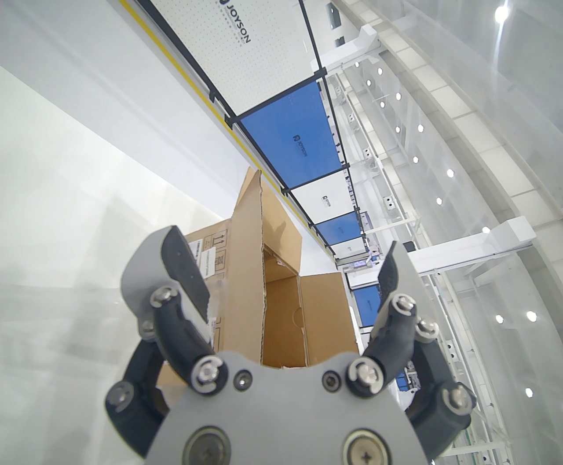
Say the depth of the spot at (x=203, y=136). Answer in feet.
approx. 6.1 ft

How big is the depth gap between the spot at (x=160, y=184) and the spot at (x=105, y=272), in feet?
approx. 0.5 ft

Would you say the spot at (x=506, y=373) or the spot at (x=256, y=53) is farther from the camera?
the spot at (x=506, y=373)

